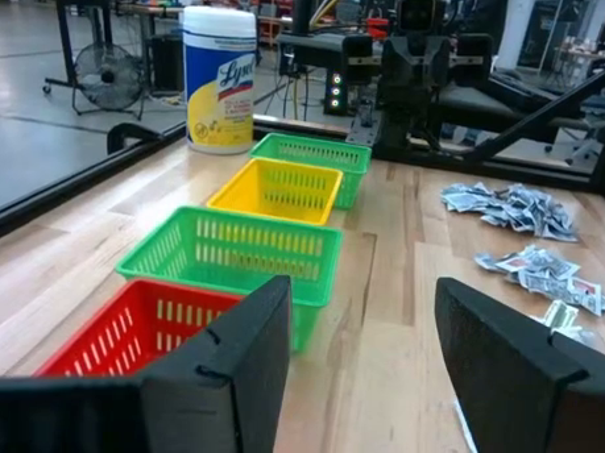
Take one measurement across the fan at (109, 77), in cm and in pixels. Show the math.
True size ~ 49.5 cm
Opposite edges: (77, 77), (141, 77)
Size in the image = 141 - 77 = 64 px
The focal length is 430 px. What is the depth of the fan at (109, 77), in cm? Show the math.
Distance = focal length * true size / size in the image = 430 * 49.5 / 64 = 332.6 cm
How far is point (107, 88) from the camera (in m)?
3.221
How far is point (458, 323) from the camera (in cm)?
9.1
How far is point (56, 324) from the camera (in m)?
0.301
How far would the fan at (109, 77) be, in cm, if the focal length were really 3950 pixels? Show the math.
Distance = focal length * true size / size in the image = 3950 * 49.5 / 64 = 3055.1 cm
